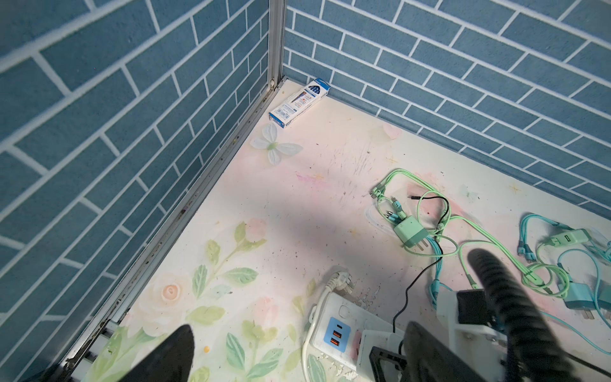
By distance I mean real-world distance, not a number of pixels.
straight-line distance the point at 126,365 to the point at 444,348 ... 389 millimetres
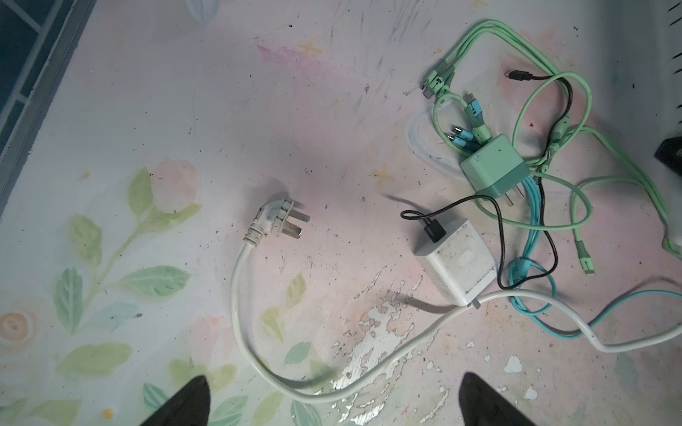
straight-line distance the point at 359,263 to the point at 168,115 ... 216 millimetres
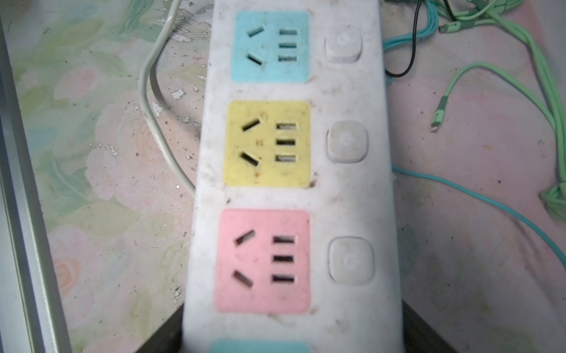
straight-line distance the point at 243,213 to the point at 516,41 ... 347 millimetres
